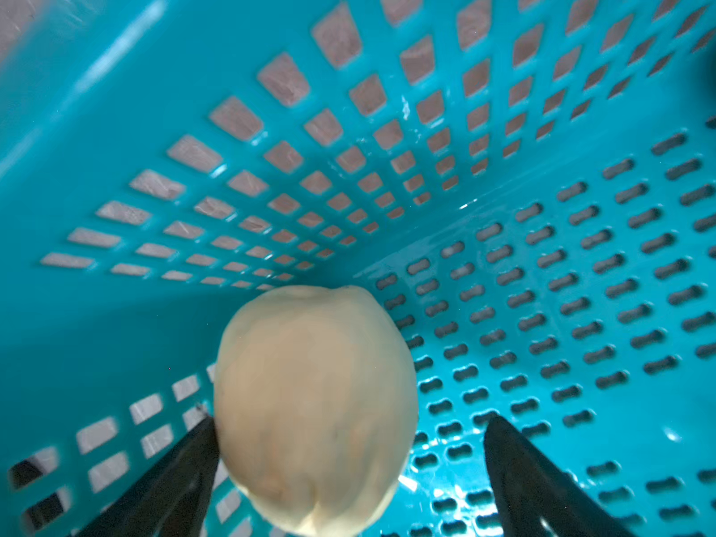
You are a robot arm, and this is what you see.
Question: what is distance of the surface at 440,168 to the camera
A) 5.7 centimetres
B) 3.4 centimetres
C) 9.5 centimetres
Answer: C

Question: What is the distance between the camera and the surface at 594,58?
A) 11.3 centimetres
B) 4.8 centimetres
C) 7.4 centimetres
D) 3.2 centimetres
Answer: C

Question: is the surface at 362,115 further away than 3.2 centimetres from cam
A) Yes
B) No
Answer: A

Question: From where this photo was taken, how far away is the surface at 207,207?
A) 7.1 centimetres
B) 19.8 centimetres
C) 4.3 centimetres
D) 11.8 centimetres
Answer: A

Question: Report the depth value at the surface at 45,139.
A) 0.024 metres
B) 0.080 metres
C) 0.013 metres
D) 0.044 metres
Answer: D

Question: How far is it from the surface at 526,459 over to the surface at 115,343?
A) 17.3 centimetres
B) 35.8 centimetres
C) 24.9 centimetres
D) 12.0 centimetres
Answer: D

